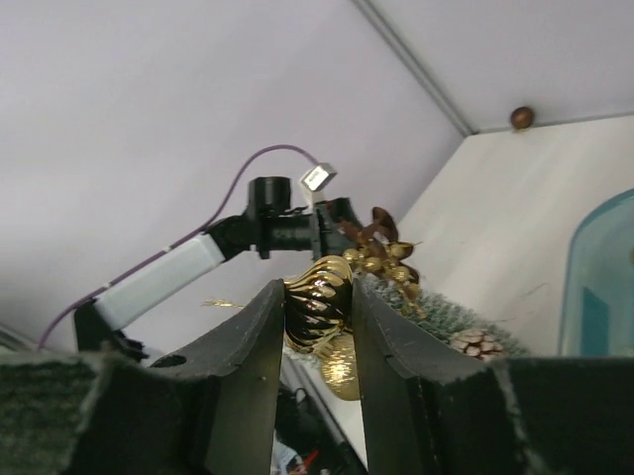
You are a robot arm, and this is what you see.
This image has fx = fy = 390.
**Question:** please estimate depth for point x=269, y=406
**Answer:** approximately 10.2 centimeters

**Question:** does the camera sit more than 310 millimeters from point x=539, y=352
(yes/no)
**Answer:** yes

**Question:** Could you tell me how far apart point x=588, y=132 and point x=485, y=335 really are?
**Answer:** approximately 56.7 centimeters

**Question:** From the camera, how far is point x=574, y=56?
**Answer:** approximately 64.1 centimeters

